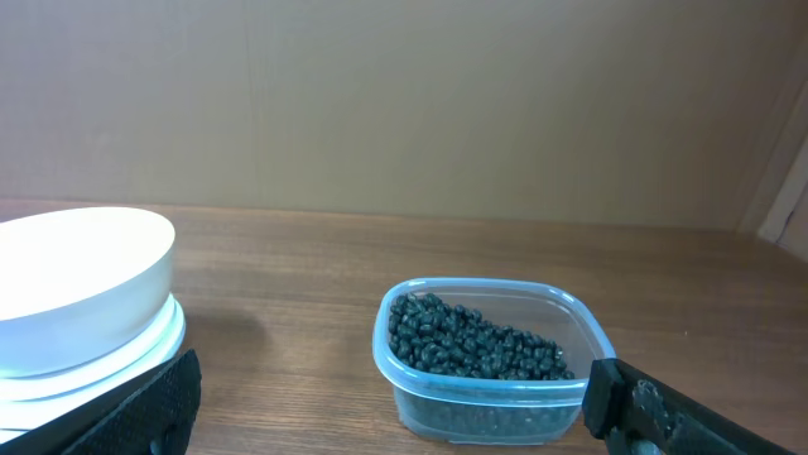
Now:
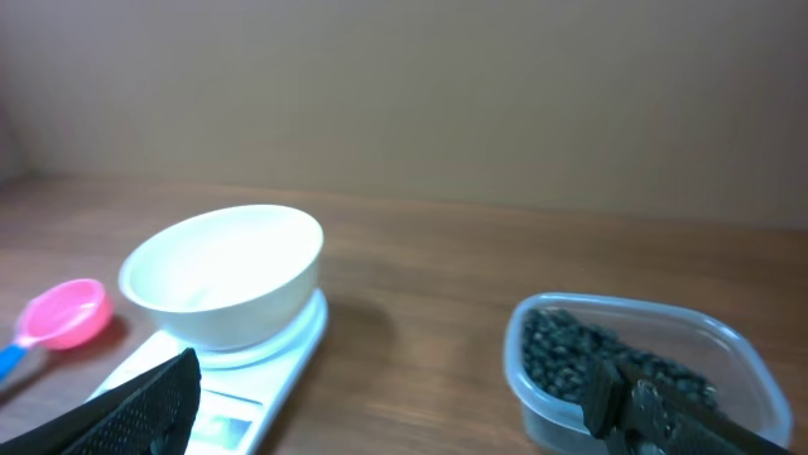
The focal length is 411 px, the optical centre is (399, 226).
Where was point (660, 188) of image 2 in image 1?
[516, 193]
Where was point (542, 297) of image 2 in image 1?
[410, 284]
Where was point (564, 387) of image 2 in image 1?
[431, 362]
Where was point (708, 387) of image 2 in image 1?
[559, 351]
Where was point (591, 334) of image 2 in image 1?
[457, 314]
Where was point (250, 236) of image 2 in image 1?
[87, 244]
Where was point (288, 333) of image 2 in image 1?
[131, 346]
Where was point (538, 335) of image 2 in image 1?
[406, 317]
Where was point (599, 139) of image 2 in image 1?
[462, 148]
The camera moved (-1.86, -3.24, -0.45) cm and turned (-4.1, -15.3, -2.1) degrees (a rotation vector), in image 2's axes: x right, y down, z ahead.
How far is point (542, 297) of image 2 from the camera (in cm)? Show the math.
Match in image 1: (410, 284)
Lens distortion: small
Corrected for the turn = (410, 284) rotated by (4.1, 15.3, 2.1) degrees = (521, 258)
Disparity in y = 258 − 297 = -39 px
Pixels from centre = 258 − 226 = 32 px
Depth = (focal length × move down − pixels from centre × move ahead) ÷ disparity = (411 × (-3.24) − 32 × (-0.45)) ÷ (-39) = (-1331.64 − (-14.4)) ÷ (-39) = -1317.24 ÷ (-39) = 33.8 cm
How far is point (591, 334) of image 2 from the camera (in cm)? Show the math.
Match in image 1: (457, 314)
Lens distortion: small
Corrected for the turn = (457, 314) rotated by (4.1, 15.3, 2.1) degrees = (572, 293)
Disparity in y = 293 − 334 = -41 px
Pixels from centre = 293 − 226 = 67 px
Depth = (focal length × move down − pixels from centre × move ahead) ÷ disparity = (411 × (-3.24) − 67 × (-0.45)) ÷ (-41) = (-1331.64 − (-30.15)) ÷ (-41) = -1301.49 ÷ (-41) = 31.7 cm
